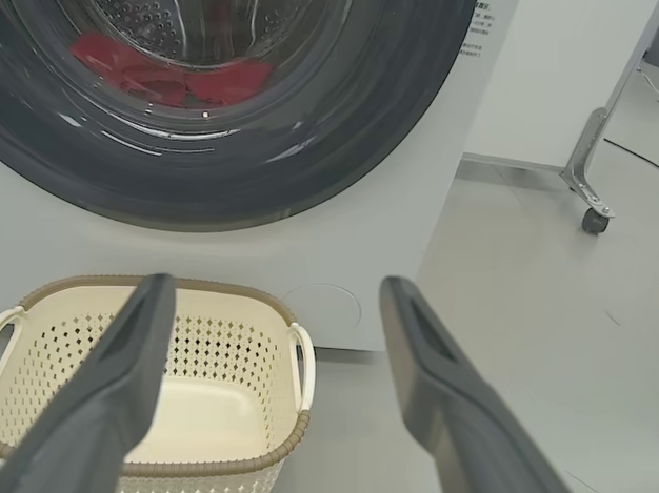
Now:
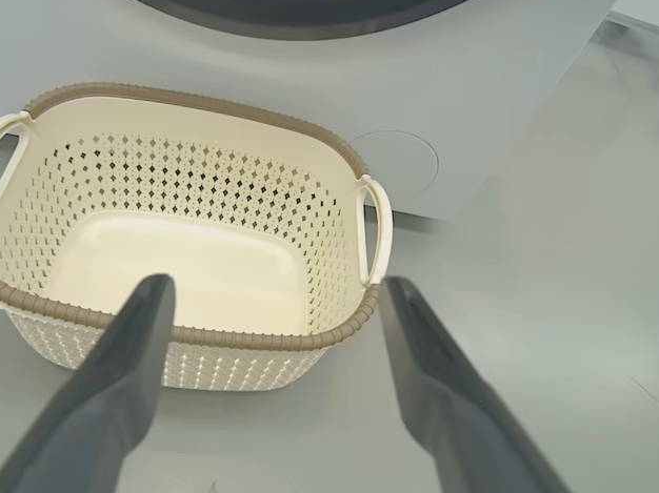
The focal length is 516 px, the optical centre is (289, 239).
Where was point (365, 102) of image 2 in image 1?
[289, 266]
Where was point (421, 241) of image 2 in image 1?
[359, 371]
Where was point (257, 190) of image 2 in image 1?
[213, 345]
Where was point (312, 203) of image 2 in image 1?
[259, 350]
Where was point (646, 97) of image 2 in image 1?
[552, 222]
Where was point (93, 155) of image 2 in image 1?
[74, 333]
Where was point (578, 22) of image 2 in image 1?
[432, 192]
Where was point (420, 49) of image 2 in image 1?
[321, 225]
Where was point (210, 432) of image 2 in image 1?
out of view
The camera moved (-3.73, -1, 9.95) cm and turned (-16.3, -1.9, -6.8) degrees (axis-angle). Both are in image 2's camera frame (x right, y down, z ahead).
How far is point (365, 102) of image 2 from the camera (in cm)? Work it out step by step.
In image 1: (289, 266)
Lens distortion: small
Without the rotation = (289, 266) rotated by (16.3, 1.9, 6.8) degrees = (312, 118)
Parallax in x = 312 − 365 = -53 px
Pixels from centre = 312 − 289 = 23 px
Depth = (focal length × move right − pixels from centre × move ahead) / parallax = (516 × (-3.73) − 23 × 9.95) / (-53) = (-1924.68 − 228.85) / (-53) = -2153.53 / (-53) = 40.6 cm
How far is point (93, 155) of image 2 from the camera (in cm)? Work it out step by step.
In image 1: (74, 333)
Lens distortion: small
Without the rotation = (74, 333) rotated by (16.3, 1.9, 6.8) degrees = (94, 160)
Parallax in y = 160 − 155 = 5 px, too small to triangulate
Estimated depth ≈ 38.9 cm
